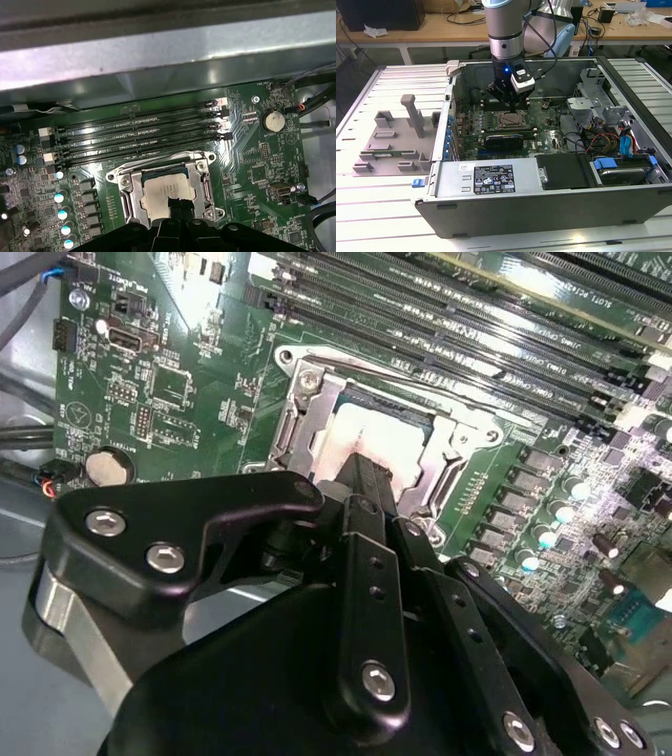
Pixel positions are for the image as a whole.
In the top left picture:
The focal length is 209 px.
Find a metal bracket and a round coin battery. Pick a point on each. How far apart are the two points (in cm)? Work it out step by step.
Metal bracket: at (202, 181), depth ≈ 19.5 cm
Round coin battery: at (273, 121), depth ≈ 20.0 cm
Difference across the image ≈ 9.0 cm
Depth difference = 20.0 - 19.5 = 0.5 cm
Straight-line distance = sqrt(difference across the image^2 + depth difference^2) = sqrt(9.0^2 + 0.5^2) = 9.0 cm
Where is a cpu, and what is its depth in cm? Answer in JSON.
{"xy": [163, 193], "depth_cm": 18.8}
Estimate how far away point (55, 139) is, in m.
0.17
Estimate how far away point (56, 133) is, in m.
0.17
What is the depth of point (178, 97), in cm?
19.2
